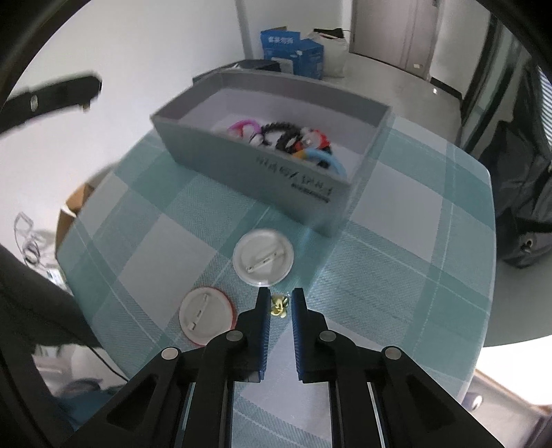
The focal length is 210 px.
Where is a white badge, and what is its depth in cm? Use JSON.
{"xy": [263, 257], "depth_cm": 14.5}
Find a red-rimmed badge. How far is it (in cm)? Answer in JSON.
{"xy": [207, 317], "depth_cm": 13.0}
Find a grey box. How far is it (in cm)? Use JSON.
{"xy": [242, 155], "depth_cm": 12.2}
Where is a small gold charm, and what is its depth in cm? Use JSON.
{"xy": [278, 306], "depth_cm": 12.5}
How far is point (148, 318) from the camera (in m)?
0.132
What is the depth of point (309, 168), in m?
0.100
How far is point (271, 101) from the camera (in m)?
0.182
